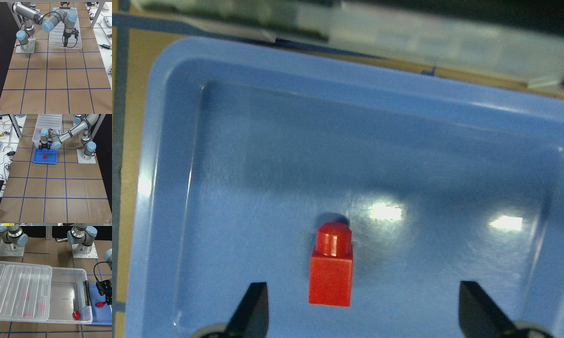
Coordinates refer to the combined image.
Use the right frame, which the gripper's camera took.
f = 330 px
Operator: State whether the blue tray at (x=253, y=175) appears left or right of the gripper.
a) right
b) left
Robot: b)
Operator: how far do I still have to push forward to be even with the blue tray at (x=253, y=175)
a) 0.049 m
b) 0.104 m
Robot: b)
